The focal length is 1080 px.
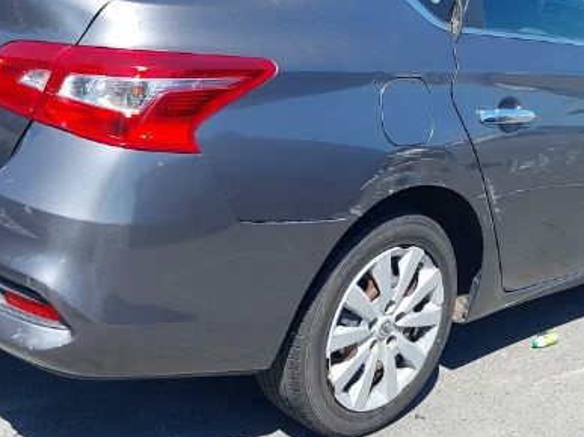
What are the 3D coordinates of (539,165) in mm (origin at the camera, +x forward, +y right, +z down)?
(3637, 832, -181)

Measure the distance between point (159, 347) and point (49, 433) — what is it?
0.68 meters

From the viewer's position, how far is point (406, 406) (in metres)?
3.62

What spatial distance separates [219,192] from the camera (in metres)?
2.75

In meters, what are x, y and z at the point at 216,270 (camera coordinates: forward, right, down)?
(2.83, -0.20, 0.13)

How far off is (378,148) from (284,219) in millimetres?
361

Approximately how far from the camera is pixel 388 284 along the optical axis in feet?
11.0

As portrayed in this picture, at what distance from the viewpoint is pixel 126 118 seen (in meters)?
2.62

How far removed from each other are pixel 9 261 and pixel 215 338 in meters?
0.58

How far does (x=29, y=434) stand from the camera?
3291 mm

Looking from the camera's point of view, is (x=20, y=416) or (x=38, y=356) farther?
(x=20, y=416)

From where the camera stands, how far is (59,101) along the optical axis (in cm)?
264

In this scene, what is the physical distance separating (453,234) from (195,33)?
1316mm

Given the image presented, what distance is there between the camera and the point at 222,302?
288 centimetres

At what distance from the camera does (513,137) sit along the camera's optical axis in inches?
138

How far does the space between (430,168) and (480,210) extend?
0.36 metres

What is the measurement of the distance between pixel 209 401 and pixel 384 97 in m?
1.23

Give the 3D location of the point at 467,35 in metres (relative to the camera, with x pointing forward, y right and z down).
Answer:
(3.35, 0.55, -0.57)

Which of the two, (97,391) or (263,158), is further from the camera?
(97,391)

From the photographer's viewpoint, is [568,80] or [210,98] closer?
[210,98]

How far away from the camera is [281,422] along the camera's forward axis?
3.58 m
